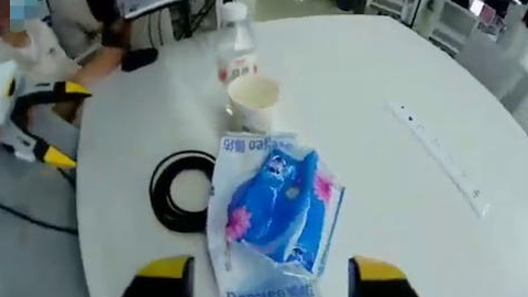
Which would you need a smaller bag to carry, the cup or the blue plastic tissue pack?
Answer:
the cup
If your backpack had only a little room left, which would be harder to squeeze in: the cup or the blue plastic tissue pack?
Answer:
the blue plastic tissue pack
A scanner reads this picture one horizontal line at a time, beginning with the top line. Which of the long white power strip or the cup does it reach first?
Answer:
the cup
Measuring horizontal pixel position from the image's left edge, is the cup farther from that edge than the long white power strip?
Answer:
no
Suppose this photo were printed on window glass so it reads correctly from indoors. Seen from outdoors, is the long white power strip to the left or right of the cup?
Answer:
left
